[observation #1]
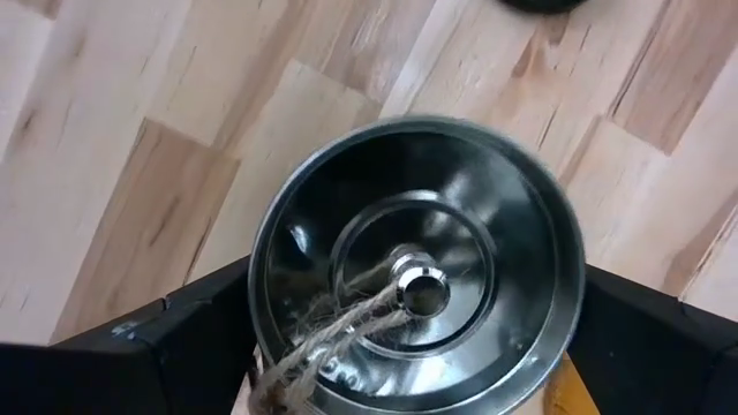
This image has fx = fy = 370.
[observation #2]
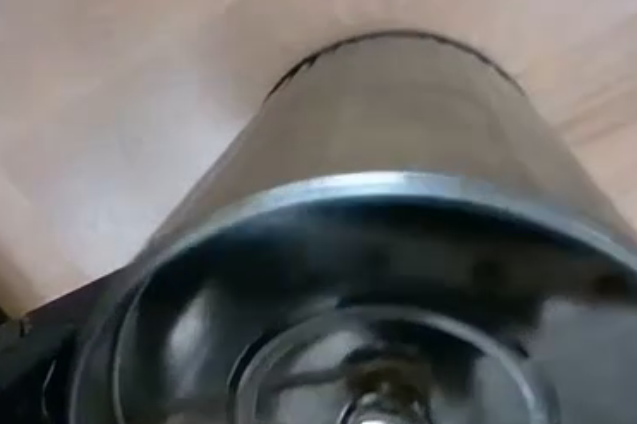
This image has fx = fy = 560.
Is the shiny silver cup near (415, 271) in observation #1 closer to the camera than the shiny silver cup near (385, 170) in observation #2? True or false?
false
